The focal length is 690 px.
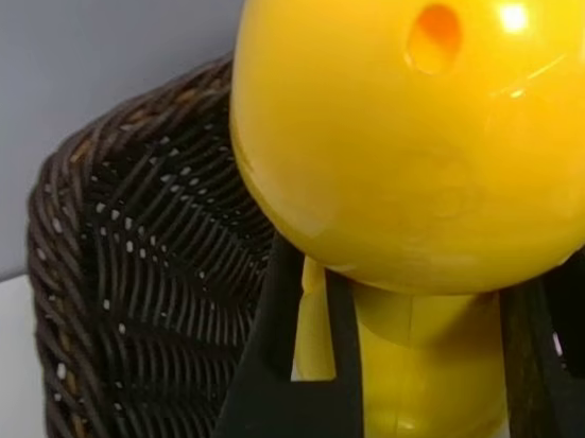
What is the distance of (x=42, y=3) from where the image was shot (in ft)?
0.646

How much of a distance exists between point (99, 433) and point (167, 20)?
11.9 cm

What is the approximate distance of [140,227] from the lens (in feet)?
0.752

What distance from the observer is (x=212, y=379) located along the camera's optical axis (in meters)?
0.233

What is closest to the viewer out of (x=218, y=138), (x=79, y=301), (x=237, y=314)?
(x=79, y=301)

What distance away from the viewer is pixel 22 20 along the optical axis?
0.201 meters

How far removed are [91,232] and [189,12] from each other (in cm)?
7.2

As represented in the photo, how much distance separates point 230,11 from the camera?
0.211 m

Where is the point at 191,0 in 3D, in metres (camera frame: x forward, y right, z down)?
(0.205, -0.030, -0.066)

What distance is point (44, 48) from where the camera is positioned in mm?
211

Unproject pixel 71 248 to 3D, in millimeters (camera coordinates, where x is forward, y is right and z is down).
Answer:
(200, -61, 8)

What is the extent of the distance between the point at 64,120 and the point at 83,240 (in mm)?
57

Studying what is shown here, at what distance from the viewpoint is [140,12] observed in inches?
8.11

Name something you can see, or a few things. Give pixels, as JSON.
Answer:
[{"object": "duck", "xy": [435, 84]}]

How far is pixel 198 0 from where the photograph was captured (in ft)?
0.675

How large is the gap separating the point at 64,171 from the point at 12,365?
0.454 feet

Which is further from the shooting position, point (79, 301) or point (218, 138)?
point (218, 138)
